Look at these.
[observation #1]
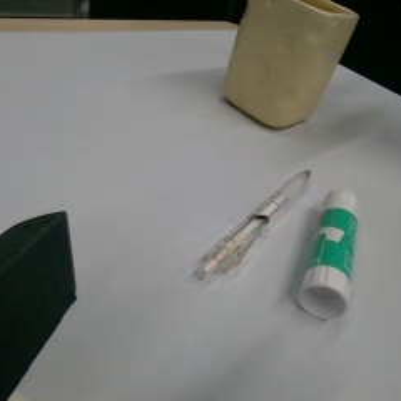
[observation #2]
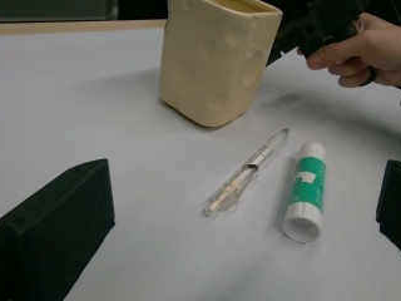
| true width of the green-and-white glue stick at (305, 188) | 2.3cm |
